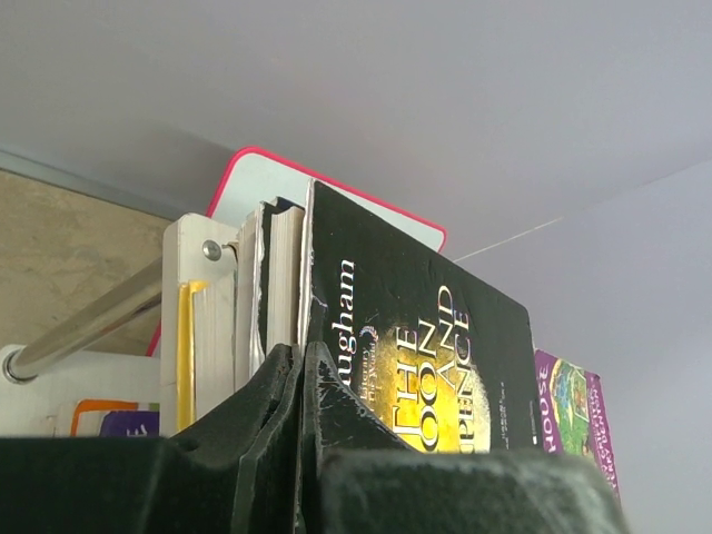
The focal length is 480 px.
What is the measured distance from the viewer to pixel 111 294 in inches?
11.76

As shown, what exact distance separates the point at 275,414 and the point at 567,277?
942 mm

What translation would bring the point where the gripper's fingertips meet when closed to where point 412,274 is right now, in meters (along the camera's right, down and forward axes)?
(0.042, -0.023, 0.076)

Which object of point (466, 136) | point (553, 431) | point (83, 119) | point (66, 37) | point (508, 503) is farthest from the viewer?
point (466, 136)

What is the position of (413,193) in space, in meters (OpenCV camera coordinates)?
(0.089, -0.116, 0.761)

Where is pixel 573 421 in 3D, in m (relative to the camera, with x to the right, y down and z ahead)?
(0.175, 0.125, 0.393)

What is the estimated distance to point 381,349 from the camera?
0.622 feet

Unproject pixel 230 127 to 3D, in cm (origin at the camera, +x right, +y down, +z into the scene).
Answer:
(-14.6, -16.2, 54.7)

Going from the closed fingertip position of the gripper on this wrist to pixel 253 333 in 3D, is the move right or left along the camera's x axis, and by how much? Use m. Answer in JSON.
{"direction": "left", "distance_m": 0.021}

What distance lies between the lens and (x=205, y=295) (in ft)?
0.68

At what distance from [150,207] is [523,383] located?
546 millimetres

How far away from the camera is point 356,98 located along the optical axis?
538 mm

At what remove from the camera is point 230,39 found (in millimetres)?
436

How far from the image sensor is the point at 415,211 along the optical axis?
0.82 m

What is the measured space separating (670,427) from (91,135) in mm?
934

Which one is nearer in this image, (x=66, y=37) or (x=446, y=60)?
(x=66, y=37)

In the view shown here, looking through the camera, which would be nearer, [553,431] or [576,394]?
[553,431]

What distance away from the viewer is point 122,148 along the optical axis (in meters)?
0.55

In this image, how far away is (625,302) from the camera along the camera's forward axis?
33.98 inches

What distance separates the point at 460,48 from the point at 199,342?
42.2 cm

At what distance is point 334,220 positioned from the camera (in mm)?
184

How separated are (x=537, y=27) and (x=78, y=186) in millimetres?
551

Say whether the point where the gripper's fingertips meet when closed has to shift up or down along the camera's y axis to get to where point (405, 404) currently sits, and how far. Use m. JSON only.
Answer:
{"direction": "down", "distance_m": 0.029}

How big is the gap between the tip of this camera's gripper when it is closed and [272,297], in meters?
0.03

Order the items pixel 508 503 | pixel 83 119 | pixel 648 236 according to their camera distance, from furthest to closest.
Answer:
pixel 648 236
pixel 83 119
pixel 508 503

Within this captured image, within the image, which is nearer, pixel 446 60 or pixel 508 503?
pixel 508 503

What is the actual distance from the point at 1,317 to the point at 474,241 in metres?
0.81
